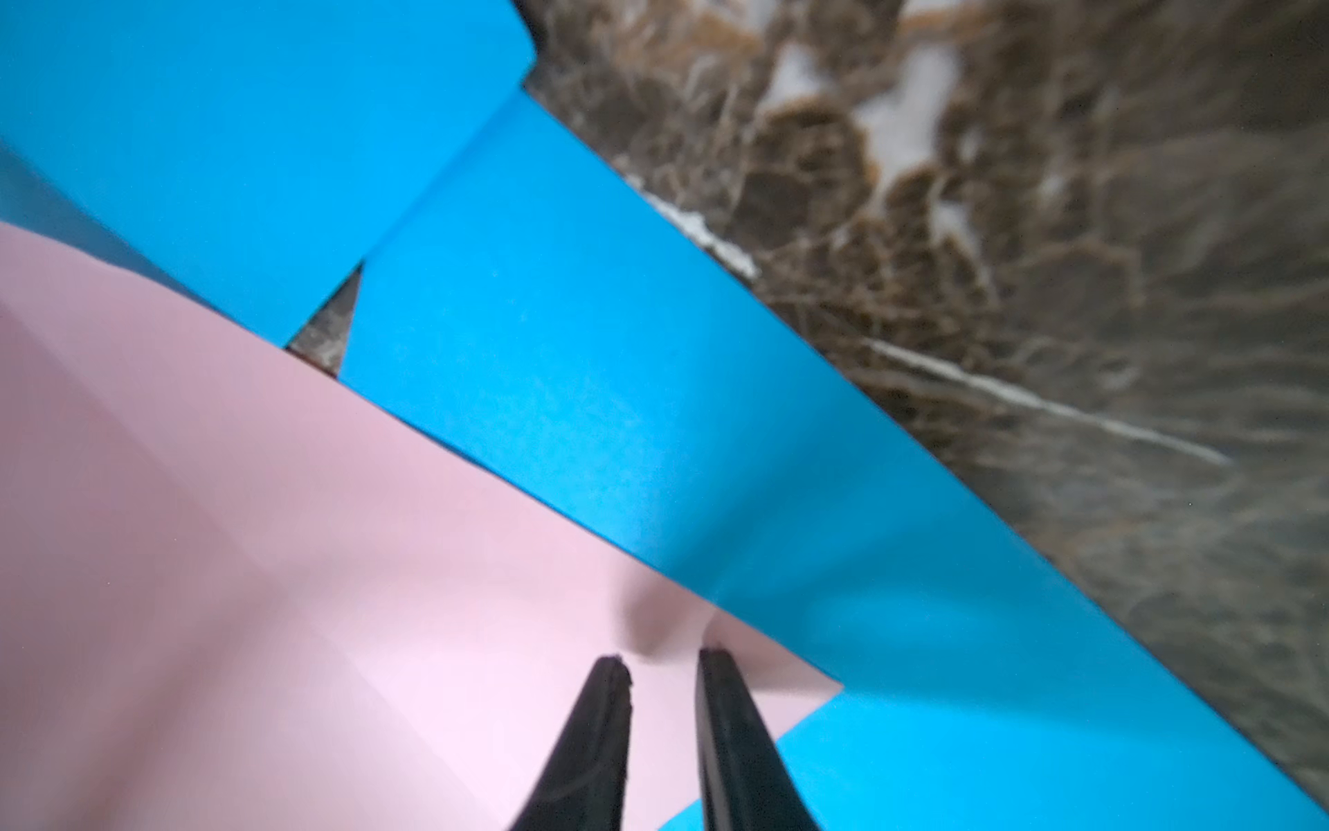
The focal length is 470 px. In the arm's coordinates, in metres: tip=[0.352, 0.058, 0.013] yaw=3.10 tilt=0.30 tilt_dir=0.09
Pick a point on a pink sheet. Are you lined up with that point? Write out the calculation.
Pink sheet: pixel (306, 627)
Going straight down, the gripper lands at: (664, 675)
Gap right in the picture ≈ -0.093 m
Gap up in the picture ≈ -0.011 m (measured in the arm's xy plane; from this camera angle, the point appears above the landing spot)
Picture right, in the arm's axes = (cos(yaw), sin(yaw)) = (cos(3.10), sin(3.10)) = (-0.999, 0.042)
Picture up, in the arm's axes = (-sin(yaw), cos(yaw)) = (-0.042, -0.999)
Move = gap right × picture right + gap up × picture up = -0.093 × (-0.999, 0.042) + (-0.011) × (-0.042, -0.999) = (0.093, 0.007) m
New position = tip + move = (0.352, 0.058) + (0.093, 0.007) = (0.445, 0.065) m
Length of the move = √(0.093² + 0.007²) = 0.093 m
Lined up (within 0.02 m)? 0.093 ≥ 0.02, so no
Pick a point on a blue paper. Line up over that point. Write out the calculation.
Blue paper: pixel (246, 131)
Going straight down, the gripper lands at: (664, 675)
Gap right in the picture ≈ -0.062 m
Gap up in the picture ≈ 0.092 m
Picture right, in the arm's axes = (cos(yaw), sin(yaw)) = (cos(3.10), sin(3.10)) = (-0.999, 0.042)
Picture up, in the arm's axes = (-sin(yaw), cos(yaw)) = (-0.042, -0.999)
Move = gap right × picture right + gap up × picture up = -0.062 × (-0.999, 0.042) + 0.092 × (-0.042, -0.999) = (0.058, -0.095) m
New position = tip + move = (0.352, 0.058) + (0.058, -0.095) = (0.410, -0.037) m
Length of the move = √(0.058² + (-0.095)²) = 0.111 m
Lined up already (within 0.02 m)? 0.111 ≥ 0.02, so no
